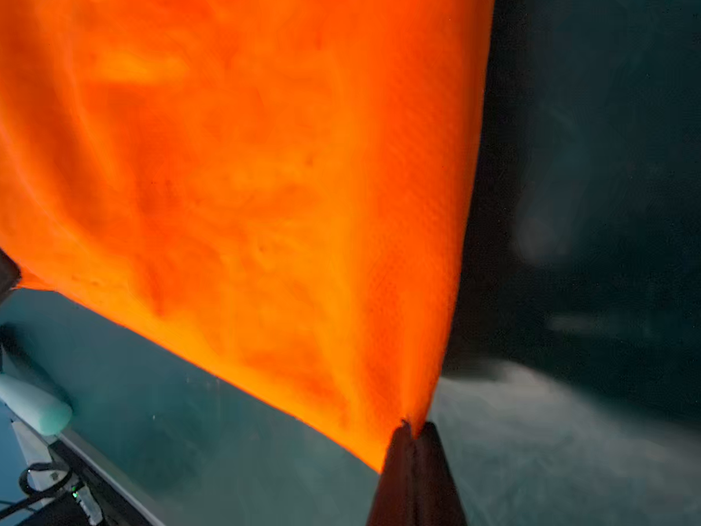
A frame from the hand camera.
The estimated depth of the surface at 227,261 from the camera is 132mm.
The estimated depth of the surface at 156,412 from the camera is 290mm.
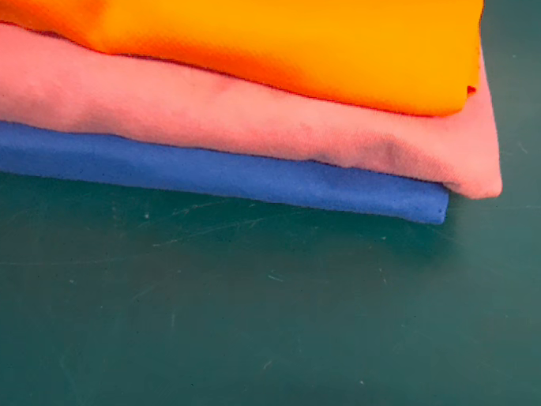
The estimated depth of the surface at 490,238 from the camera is 196mm.
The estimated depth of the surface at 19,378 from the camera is 168mm.
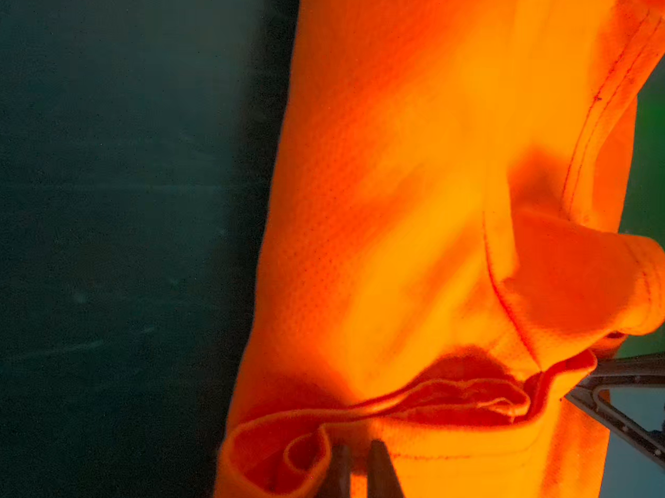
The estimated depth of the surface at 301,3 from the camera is 82mm.
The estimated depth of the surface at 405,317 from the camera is 95mm.
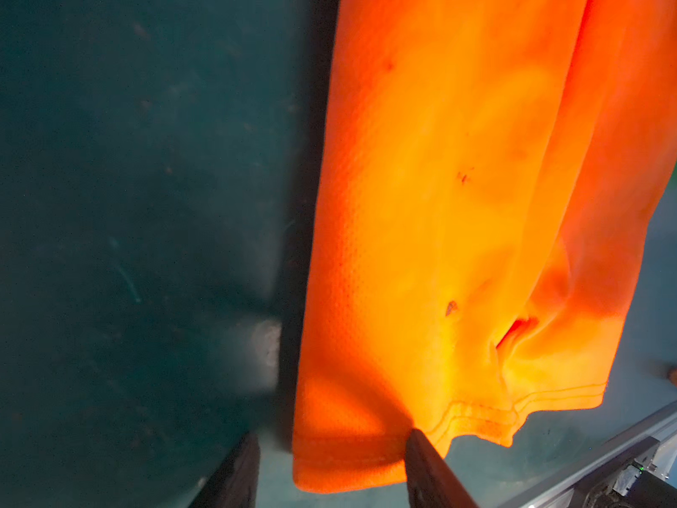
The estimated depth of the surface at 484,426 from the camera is 128mm.
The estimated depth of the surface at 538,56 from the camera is 93mm.
